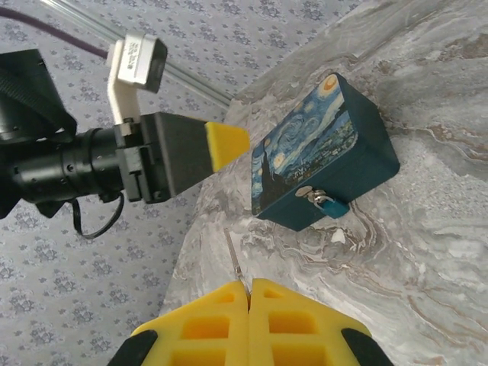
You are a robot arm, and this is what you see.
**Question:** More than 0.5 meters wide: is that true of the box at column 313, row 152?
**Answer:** no

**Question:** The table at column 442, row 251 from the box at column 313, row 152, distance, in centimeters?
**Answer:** ~15.4 centimeters

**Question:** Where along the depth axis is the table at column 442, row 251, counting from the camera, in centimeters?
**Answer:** ~25.2 centimeters

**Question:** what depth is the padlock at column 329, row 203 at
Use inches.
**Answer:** ~13.8 inches

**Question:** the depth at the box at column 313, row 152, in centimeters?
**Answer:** ~33.3 centimeters

